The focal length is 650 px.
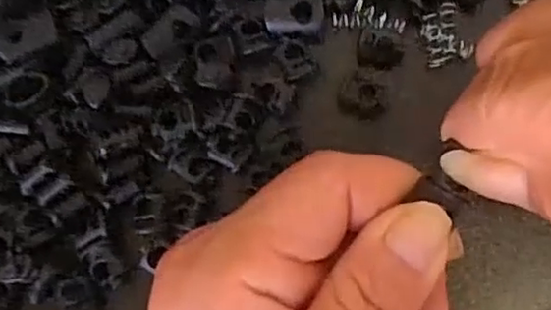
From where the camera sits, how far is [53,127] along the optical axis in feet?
0.720

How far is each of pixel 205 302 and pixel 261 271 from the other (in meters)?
0.014

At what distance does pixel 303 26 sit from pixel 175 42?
43mm

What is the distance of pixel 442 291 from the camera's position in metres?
0.176

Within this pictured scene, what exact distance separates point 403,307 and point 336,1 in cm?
11.4

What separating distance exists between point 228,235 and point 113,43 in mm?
99

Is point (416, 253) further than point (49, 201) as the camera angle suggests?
No

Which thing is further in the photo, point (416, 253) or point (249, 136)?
point (249, 136)

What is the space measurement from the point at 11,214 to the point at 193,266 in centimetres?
10.0

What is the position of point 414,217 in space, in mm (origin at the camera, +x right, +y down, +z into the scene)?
(33, 15, 152)

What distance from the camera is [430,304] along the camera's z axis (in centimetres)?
17.6

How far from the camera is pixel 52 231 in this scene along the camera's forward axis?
21.7 cm

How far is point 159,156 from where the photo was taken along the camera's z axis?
217mm

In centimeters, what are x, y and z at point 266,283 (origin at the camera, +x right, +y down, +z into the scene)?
(-0.2, 2.9, 14.6)

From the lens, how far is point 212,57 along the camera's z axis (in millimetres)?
221

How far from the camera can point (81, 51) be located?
221 millimetres

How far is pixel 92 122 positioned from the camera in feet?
0.715

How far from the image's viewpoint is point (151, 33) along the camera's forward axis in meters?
0.221

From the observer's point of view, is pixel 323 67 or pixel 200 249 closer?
pixel 200 249

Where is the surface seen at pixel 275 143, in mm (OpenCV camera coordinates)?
(0, -4, 215)

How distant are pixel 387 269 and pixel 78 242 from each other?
0.361 feet
